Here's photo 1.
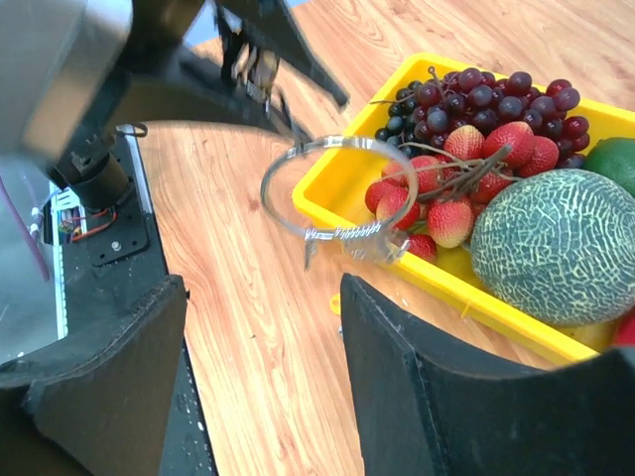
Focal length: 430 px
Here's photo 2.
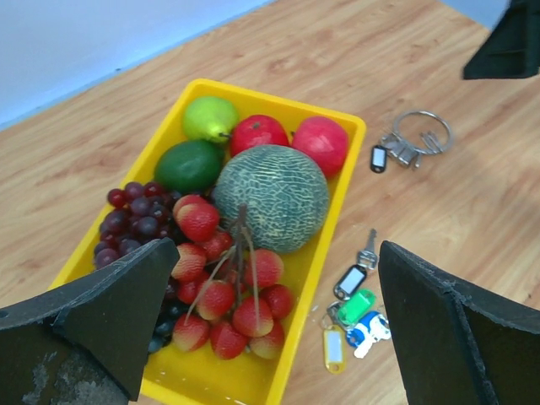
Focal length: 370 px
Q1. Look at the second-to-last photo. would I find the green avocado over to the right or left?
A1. right

